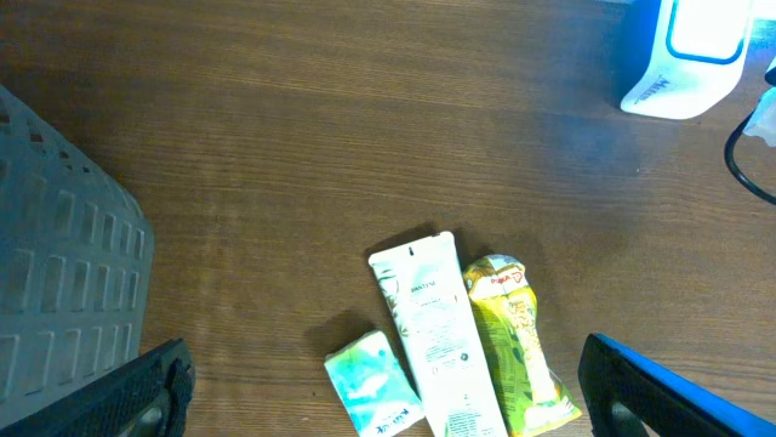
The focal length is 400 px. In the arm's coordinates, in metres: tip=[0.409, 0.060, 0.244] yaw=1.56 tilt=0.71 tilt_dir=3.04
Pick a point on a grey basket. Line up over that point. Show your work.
Grey basket: pixel (76, 234)
Going straight down, the gripper lands at: (365, 333)
Gap right in the picture ≈ -0.163 m
Gap up in the picture ≈ 0.052 m
Picture right, in the arm's axes = (cos(yaw), sin(yaw)) = (cos(1.56), sin(1.56)) = (0.011, 1.000)
Picture up, in the arm's axes = (-sin(yaw), cos(yaw)) = (-1.000, 0.011)
Move = gap right × picture right + gap up × picture up = -0.163 × (0.011, 1.000) + 0.052 × (-1.000, 0.011) = (-0.054, -0.162) m
New position = tip + move = (0.409, 0.060) + (-0.054, -0.162) = (0.355, -0.102) m
Length of the move = √((-0.054)² + (-0.162)²) = 0.171 m
Already lined up (within 0.02 m)? 0.171 ≥ 0.02, so no
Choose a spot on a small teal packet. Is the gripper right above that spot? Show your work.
Small teal packet: pixel (381, 401)
Going straight down, the gripper lands at: (365, 333)
Gap right in the picture ≈ 0.015 m
Gap up in the picture ≈ -0.051 m
Picture right, in the arm's axes = (cos(yaw), sin(yaw)) = (cos(1.56), sin(1.56)) = (0.011, 1.000)
Picture up, in the arm's axes = (-sin(yaw), cos(yaw)) = (-1.000, 0.011)
Move = gap right × picture right + gap up × picture up = 0.015 × (0.011, 1.000) + (-0.051) × (-1.000, 0.011) = (0.051, 0.014) m
New position = tip + move = (0.409, 0.060) + (0.051, 0.014) = (0.460, 0.074) m
Length of the move = √(0.051² + 0.014²) = 0.053 m
Lined up (within 0.02 m)? 0.053 ≥ 0.02, so no
